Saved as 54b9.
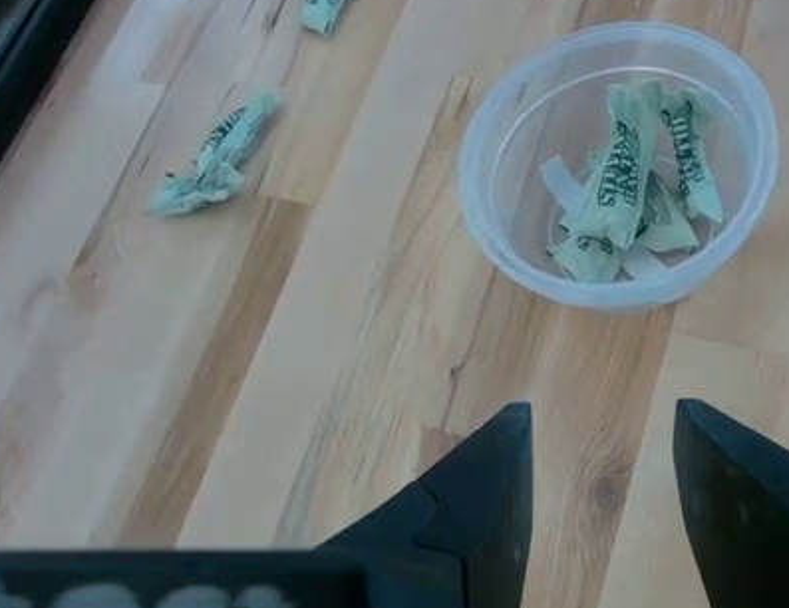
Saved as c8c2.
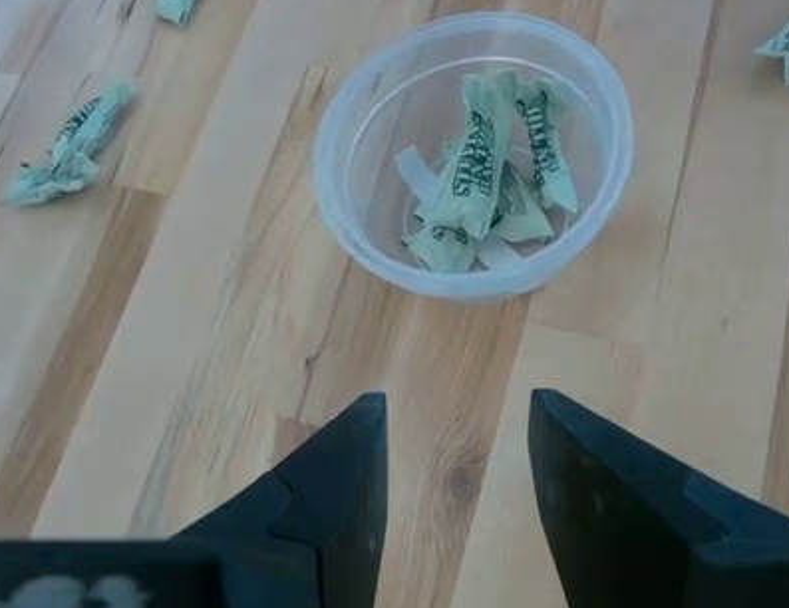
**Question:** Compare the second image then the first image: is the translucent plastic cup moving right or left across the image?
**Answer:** right

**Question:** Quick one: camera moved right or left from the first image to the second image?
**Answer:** right

